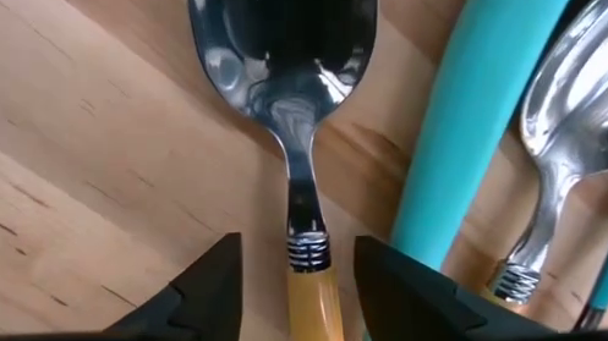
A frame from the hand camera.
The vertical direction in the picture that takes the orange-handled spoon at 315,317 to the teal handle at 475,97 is up.
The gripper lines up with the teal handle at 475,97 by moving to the right.
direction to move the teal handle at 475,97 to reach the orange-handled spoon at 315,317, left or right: left
